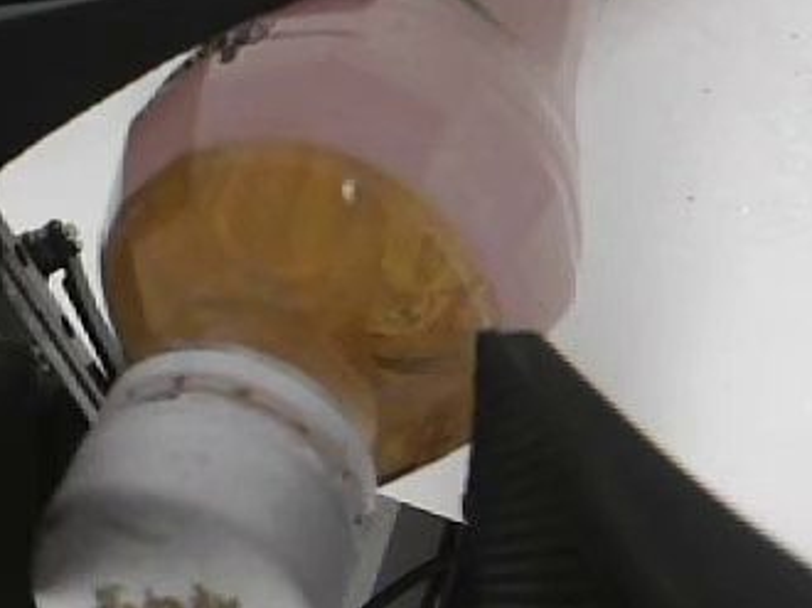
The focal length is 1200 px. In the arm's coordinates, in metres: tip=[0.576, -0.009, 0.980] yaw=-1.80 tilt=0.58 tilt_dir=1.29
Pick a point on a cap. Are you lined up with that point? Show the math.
Cap: pixel (203, 528)
Going straight down, the gripper lands at: (256, 427)
Offset right in the image: about 0.004 m
Offset up in the image: about 0.001 m
Image right, in the arm's axes = (cos(yaw), sin(yaw)) = (cos(-1.80), sin(-1.80)) = (-0.227, -0.974)
Image up, in the arm's axes = (-sin(yaw), cos(yaw)) = (0.974, -0.227)
Move = offset right * image right + offset up * image up = 0.004 * (-0.227, -0.974) + 0.001 * (0.974, -0.227) = (0.000, -0.004) m
Goal = tip + move = (0.576, -0.009) + (0.000, -0.004) = (0.576, -0.013) m
Distance to move = sqrt(0.000^2 + (-0.004)^2) = 0.004 m
Lined up (within 0.02 m)? 0.004 < 0.02, so yes
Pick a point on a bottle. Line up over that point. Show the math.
Bottle: pixel (436, 121)
Going straight down, the gripper lands at: (256, 427)
Offset right in the image: about 0.000 m
Offset up in the image: about 0.019 m
Image right, in the arm's axes = (cos(yaw), sin(yaw)) = (cos(-1.80), sin(-1.80)) = (-0.227, -0.974)
Image up, in the arm's axes = (-sin(yaw), cos(yaw)) = (0.974, -0.227)
Move = offset right * image right + offset up * image up = 0.000 * (-0.227, -0.974) + 0.019 * (0.974, -0.227) = (0.019, -0.004) m
Goal = tip + move = (0.576, -0.009) + (0.019, -0.004) = (0.595, -0.013) m
Distance to move = sqrt(0.019^2 + (-0.004)^2) = 0.019 m
Lined up to begin with (within 0.02 m)? 0.019 < 0.02, so yes
